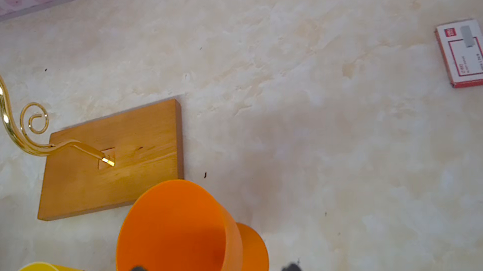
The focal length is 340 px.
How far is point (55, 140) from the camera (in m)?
0.509
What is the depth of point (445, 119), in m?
0.353
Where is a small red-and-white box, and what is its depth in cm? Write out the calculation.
Position in the image: (468, 60)
Opposite edges: (456, 21), (476, 85)
Span in pixels = √((476 - 456)² + (85 - 21)²) = 67 px
Real span ≈ 7.3 cm
Depth = focal length · real span / span in pixels = 340 · 7.3 / 67 = 37.0 cm
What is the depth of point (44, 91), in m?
0.597
